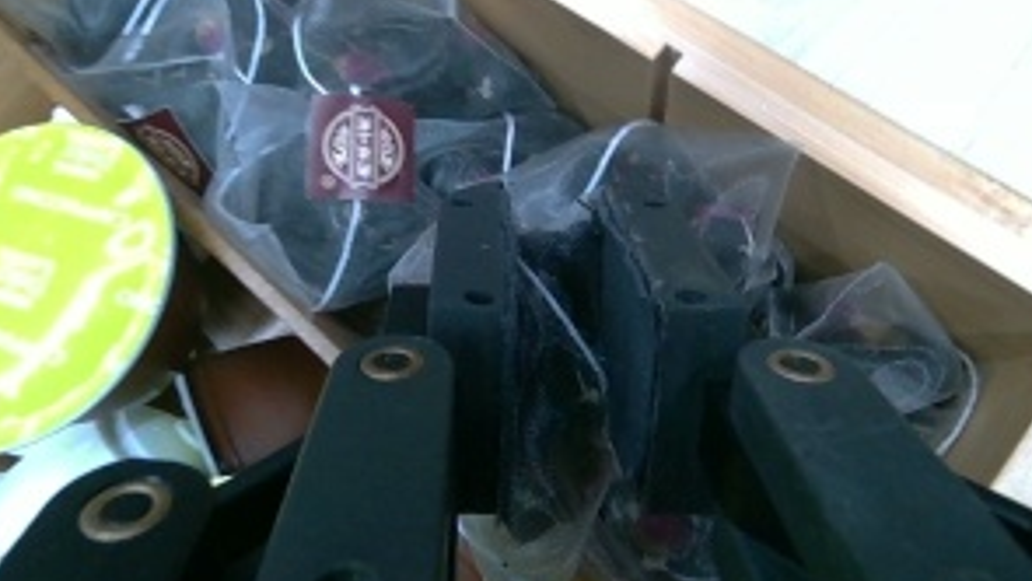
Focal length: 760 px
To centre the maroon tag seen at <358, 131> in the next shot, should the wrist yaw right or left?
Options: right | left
left

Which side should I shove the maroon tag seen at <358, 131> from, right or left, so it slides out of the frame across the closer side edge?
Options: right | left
right

